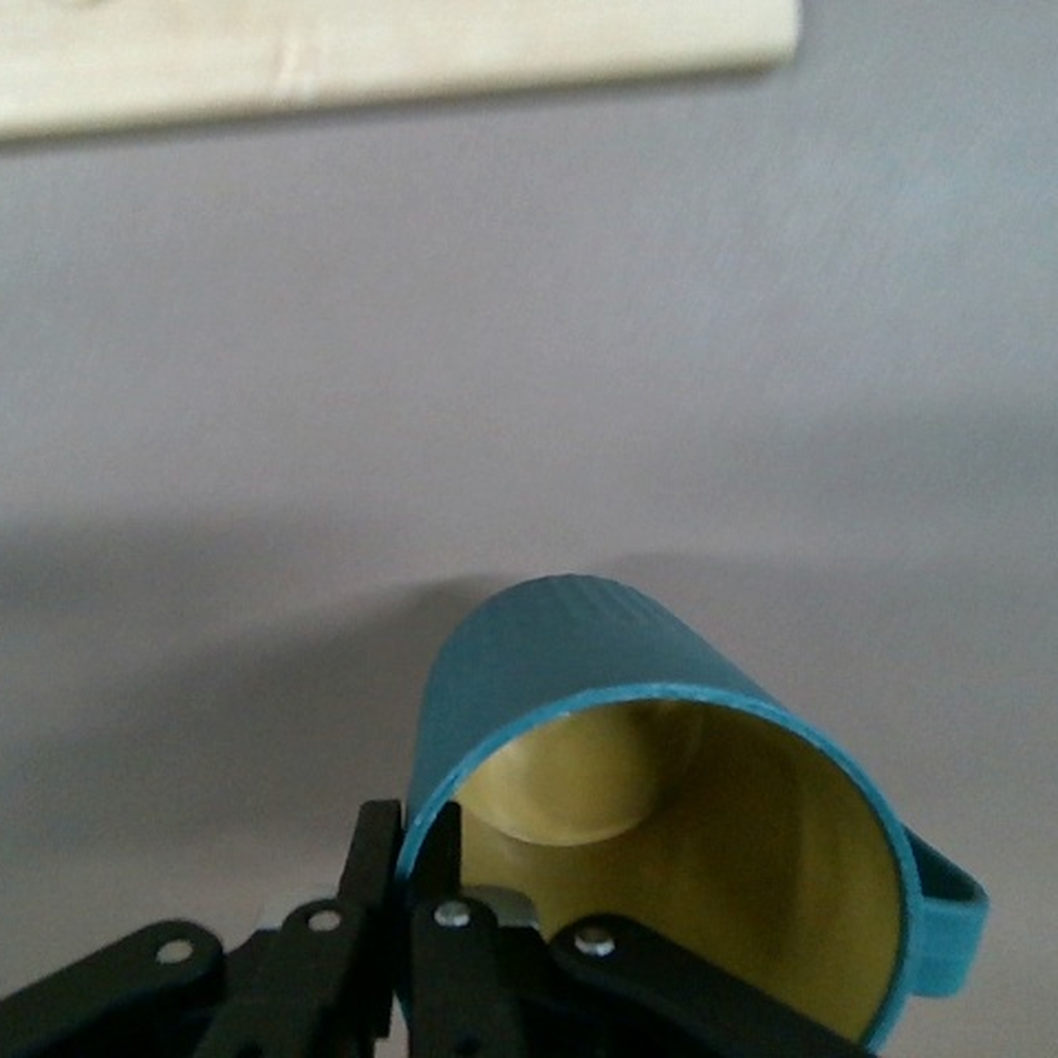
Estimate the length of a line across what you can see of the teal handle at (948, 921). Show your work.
Actual size: about 2.4 cm
Opposite edges: (947, 859), (951, 996)
Apparent size = sqrt((951 - 947)^2 + (996 - 859)^2) = 137 px
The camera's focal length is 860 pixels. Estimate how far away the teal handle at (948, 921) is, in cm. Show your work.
Distance from the camera = focal length * actual size / apparent size = 860 * 2.4 / 137 = 15.1 cm
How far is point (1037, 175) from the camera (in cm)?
25.9
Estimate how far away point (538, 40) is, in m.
0.237
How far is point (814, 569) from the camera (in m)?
0.280
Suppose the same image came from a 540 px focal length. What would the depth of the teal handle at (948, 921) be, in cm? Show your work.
Distance from the camera = focal length * actual size / apparent size = 540 * 2.4 / 137 = 9.5 cm
